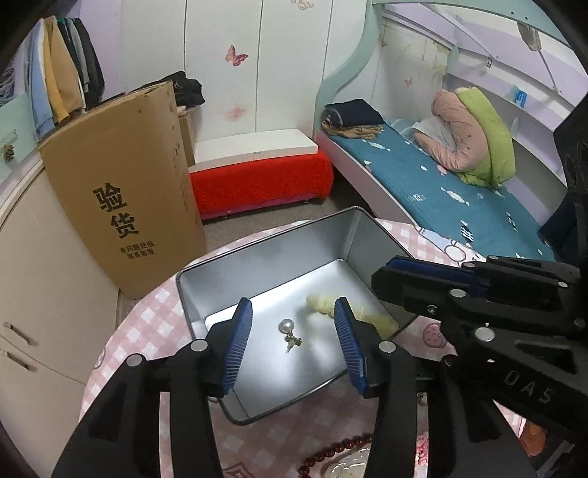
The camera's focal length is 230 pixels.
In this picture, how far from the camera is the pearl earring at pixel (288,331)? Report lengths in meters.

0.172m

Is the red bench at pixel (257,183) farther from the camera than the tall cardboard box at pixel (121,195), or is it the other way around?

The red bench

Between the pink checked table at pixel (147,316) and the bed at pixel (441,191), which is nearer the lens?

The pink checked table

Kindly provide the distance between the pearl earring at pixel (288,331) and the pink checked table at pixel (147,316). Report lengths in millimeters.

130mm

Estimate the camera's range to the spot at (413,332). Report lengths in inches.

6.9in

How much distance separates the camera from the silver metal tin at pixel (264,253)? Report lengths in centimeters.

15.5cm

